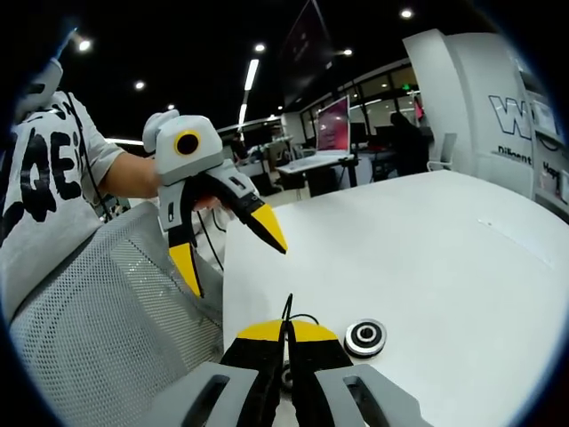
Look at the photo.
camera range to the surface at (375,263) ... 0.268 metres.
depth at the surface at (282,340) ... 0.078 metres.
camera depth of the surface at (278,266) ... 0.315 metres.
